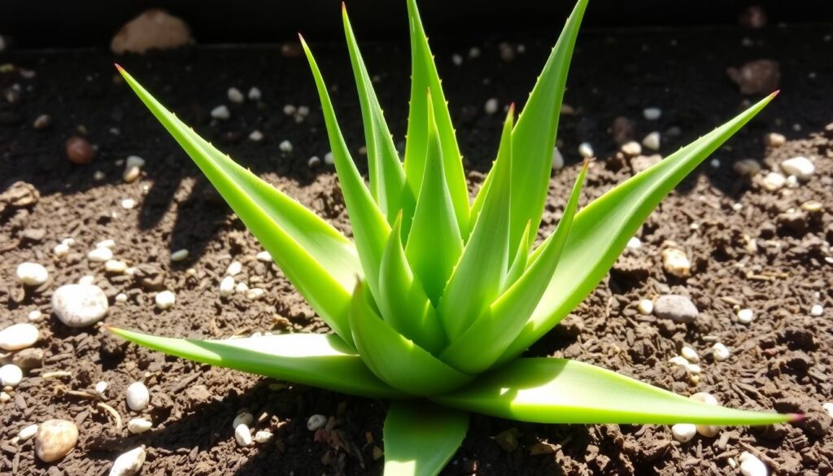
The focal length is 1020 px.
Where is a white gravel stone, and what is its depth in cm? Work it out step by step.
Position in the image: (79, 304)
Edges: (52, 303), (108, 305)
Span in the image = sqrt((108 - 52)^2 + (305 - 303)^2) = 56 px
Physical span: about 2.6 cm
Distance from the camera = focal length * physical span / span in the image = 1020 * 2.6 / 56 = 47.4 cm
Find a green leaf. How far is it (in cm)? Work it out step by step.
Position in the image: (586, 399)
Edges: (431, 399), (791, 416)
Span in the image = sqrt((791 - 431)^2 + (416 - 399)^2) = 360 px
Physical span: about 13.2 cm
Distance from the camera = focal length * physical span / span in the image = 1020 * 13.2 / 360 = 37.4 cm
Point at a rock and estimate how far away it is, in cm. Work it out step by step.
Position in the image: (150, 32)
Edges: (110, 41), (187, 27)
Span in the image = sqrt((187 - 110)^2 + (41 - 27)^2) = 78 px
Physical span: about 4.7 cm
Distance from the camera = focal length * physical span / span in the image = 1020 * 4.7 / 78 = 61.5 cm
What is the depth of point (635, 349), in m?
0.440
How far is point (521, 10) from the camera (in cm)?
61.3
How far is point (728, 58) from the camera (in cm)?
59.3
